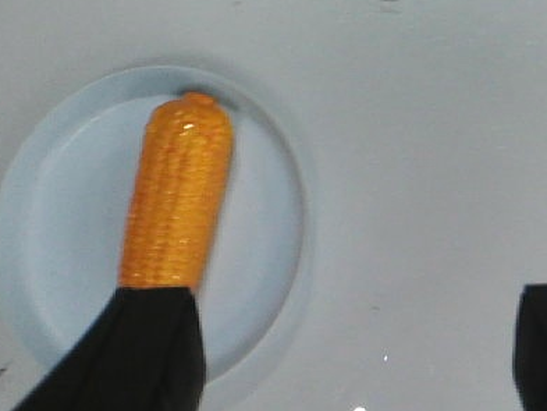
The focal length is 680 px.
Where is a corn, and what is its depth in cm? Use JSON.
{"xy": [178, 191], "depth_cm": 35.0}
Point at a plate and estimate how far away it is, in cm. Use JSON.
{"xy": [42, 238], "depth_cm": 40.0}
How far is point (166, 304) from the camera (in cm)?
10.6
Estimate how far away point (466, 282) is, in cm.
36.6
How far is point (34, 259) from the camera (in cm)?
39.8
